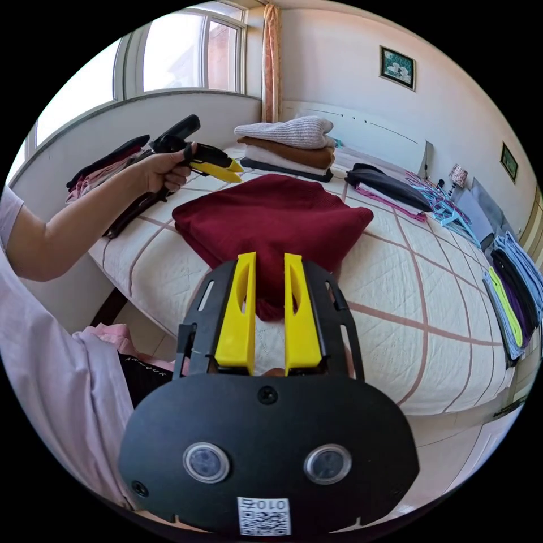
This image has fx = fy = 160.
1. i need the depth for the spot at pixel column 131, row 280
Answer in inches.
about 10.7 inches
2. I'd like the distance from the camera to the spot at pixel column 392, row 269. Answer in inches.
about 10.4 inches
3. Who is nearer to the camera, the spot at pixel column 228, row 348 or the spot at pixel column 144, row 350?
the spot at pixel column 228, row 348
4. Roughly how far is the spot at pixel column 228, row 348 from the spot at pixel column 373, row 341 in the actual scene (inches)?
about 8.5 inches
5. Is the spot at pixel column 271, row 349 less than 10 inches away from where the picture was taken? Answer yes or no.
yes
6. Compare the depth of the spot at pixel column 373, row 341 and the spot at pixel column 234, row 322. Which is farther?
the spot at pixel column 373, row 341
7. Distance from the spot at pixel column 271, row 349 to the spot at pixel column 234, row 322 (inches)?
about 5.9 inches
